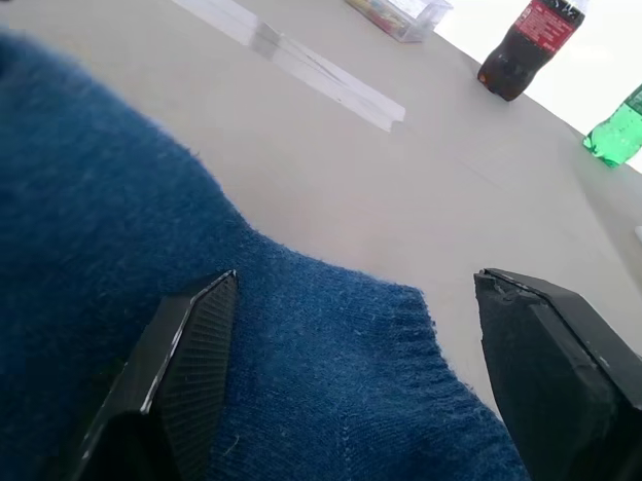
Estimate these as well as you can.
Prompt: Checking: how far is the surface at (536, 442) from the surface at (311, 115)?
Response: I get 17.4cm.

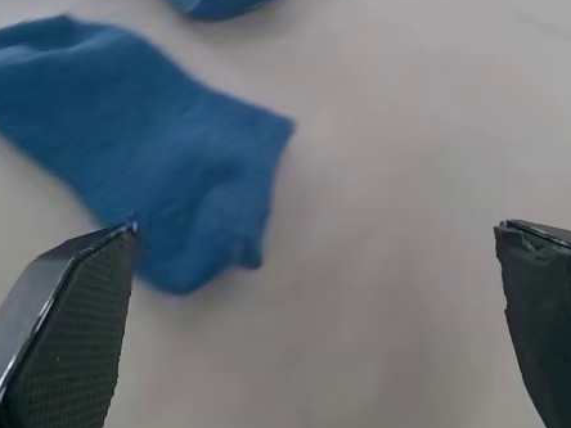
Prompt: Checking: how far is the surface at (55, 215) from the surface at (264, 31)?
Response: I get 13.9cm.

